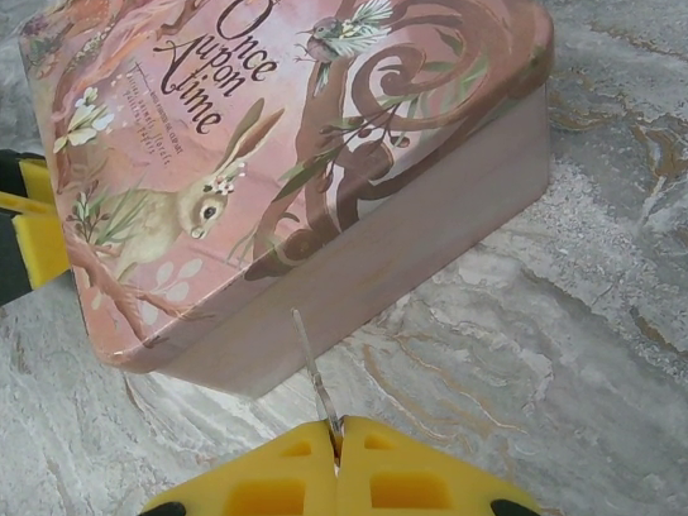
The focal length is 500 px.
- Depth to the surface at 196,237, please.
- approximately 6.4 inches
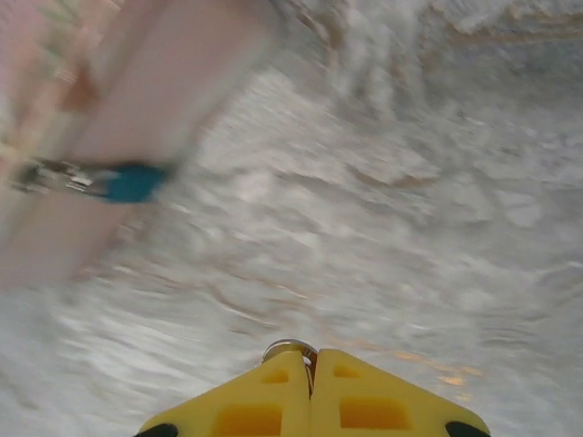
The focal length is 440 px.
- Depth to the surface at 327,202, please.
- approximately 7.9 inches
